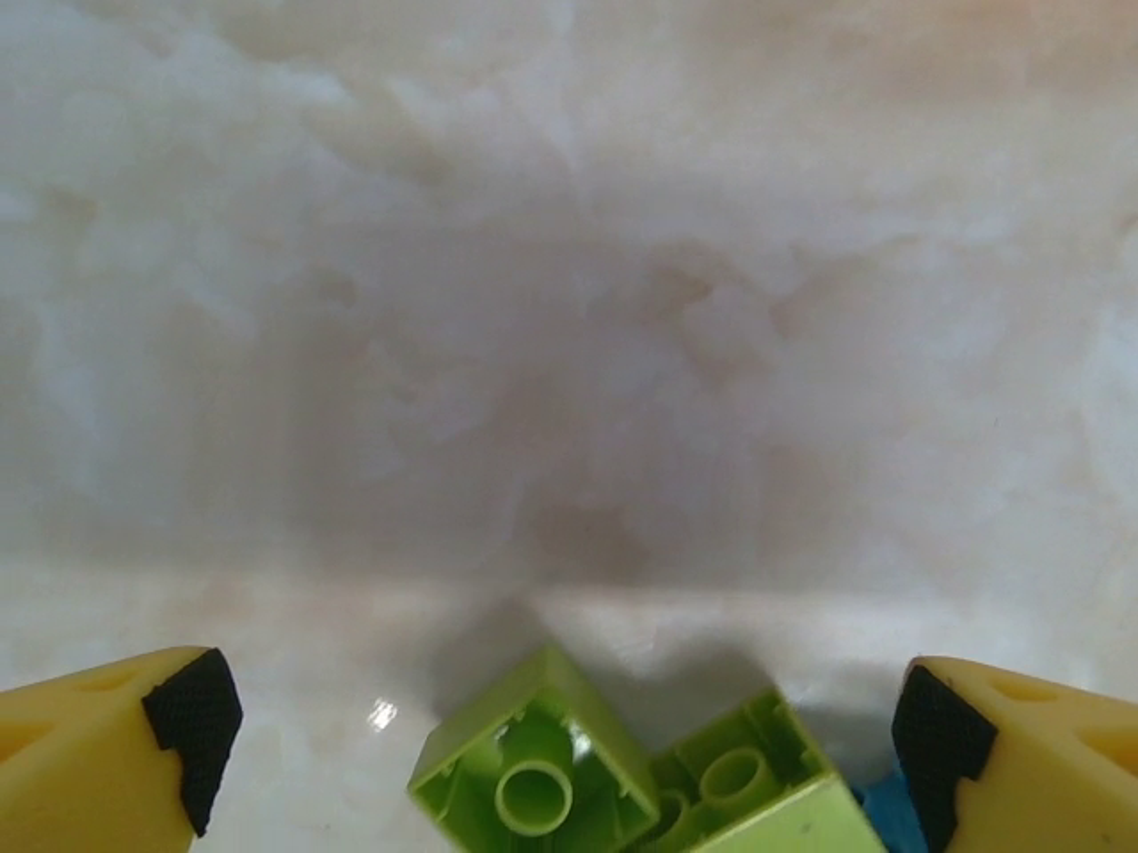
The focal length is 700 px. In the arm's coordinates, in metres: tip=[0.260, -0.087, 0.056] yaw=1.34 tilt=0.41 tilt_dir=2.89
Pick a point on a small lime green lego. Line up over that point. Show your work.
Small lime green lego: pixel (536, 768)
Where the gripper would land: (560, 592)
Offset right in the image ≈ -0.004 m
Offset up in the image ≈ -0.028 m
Image right, in the arm's axes = (cos(yaw), sin(yaw)) = (cos(1.34), sin(1.34)) = (0.229, 0.973)
Image up, in the arm's axes = (-sin(yaw), cos(yaw)) = (-0.973, 0.229)
Move = offset right × image right + offset up × image up = -0.004 × (0.229, 0.973) + (-0.028) × (-0.973, 0.229) = (0.026, -0.010) m
New position = tip + move = (0.260, -0.087) + (0.026, -0.010) = (0.286, -0.097) m
Length of the move = √(0.026² + (-0.010)²) = 0.028 m
Lined up to begin with (within 0.02 m)? 0.028 ≥ 0.02, so no
